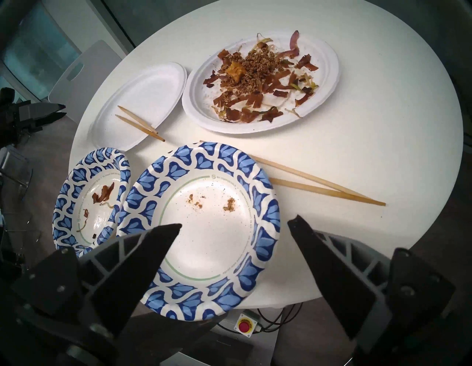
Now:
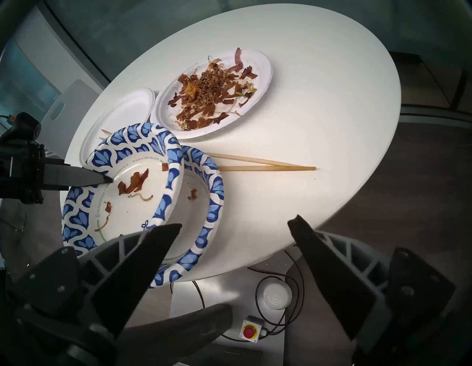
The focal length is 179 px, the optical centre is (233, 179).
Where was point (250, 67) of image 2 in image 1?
[309, 56]
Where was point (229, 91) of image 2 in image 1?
[281, 80]
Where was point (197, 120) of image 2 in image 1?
[240, 110]
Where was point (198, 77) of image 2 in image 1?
[243, 56]
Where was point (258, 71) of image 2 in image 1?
[319, 63]
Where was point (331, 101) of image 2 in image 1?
[403, 122]
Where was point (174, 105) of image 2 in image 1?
[211, 85]
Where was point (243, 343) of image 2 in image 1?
[236, 334]
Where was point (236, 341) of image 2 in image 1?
[230, 332]
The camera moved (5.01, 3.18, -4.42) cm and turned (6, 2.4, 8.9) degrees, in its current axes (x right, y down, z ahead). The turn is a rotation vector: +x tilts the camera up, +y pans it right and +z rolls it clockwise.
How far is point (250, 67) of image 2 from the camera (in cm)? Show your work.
Match in image 1: (309, 56)
Lens distortion: too large to triangulate
Depth ≈ 34.4 cm
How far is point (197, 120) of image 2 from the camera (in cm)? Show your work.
Match in image 1: (240, 110)
Lens distortion: small
Corrected for the turn = (240, 110) rotated by (-6, -2.4, -8.9) degrees = (223, 131)
Parallax in x = 223 − 197 = 26 px
Pixels from centre = 223 − 233 = -10 px
Depth = (focal length × move right − pixels from centre × move ahead) ÷ parallax = (179 × 5.01 − (-10) × (-4.42)) ÷ 26 = (896.79 − 44.2) ÷ 26 = 852.59 ÷ 26 = 32.8 cm
